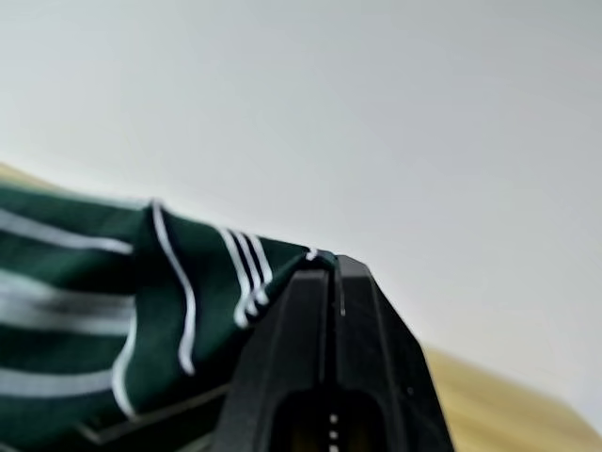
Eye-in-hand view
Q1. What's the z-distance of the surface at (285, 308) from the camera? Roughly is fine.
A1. roughly 7 cm

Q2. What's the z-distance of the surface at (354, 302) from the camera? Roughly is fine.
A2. roughly 7 cm

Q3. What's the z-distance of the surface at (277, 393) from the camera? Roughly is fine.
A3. roughly 5 cm

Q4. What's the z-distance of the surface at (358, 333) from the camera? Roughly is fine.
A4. roughly 6 cm

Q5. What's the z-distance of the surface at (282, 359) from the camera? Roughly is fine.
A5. roughly 6 cm

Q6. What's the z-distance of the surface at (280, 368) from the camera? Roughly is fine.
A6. roughly 6 cm

